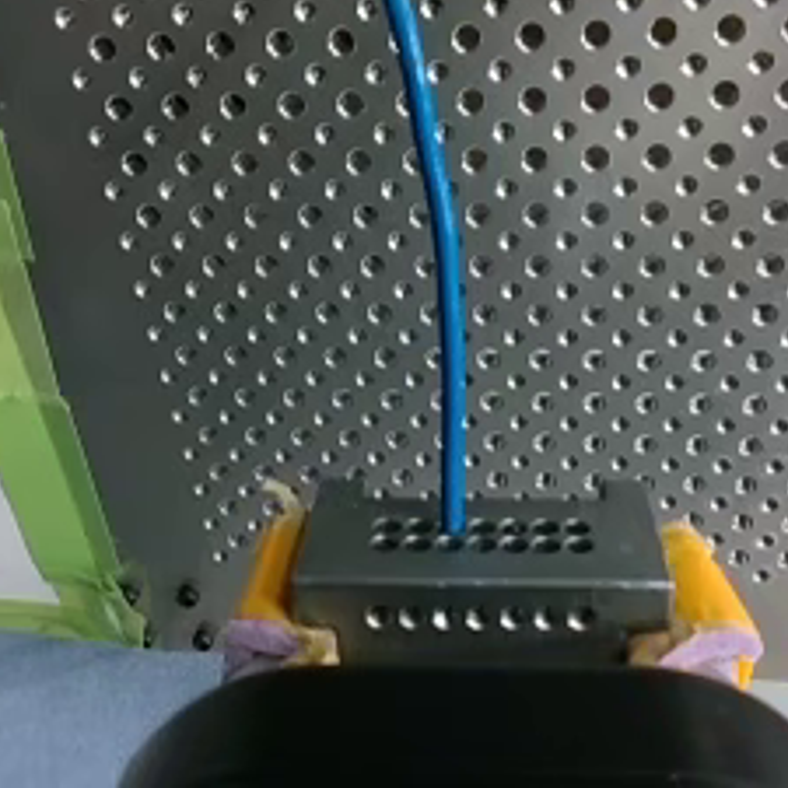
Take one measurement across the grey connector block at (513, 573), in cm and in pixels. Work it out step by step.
Real span ≈ 4.1 cm
Opposite edges: (292, 571), (667, 575)
Span in the image = √((667 − 292)² + (575 − 571)²) = 375 px
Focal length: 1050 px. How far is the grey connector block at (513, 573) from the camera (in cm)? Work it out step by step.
Depth = focal length × real span ÷ span in the image = 1050 × 4.1 ÷ 375 = 11.5 cm
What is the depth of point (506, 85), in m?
0.34
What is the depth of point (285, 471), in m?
0.45
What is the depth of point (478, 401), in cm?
41.4
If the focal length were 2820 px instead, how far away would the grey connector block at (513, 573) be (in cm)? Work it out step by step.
Depth = focal length × real span ÷ span in the image = 2820 × 4.1 ÷ 375 = 30.8 cm
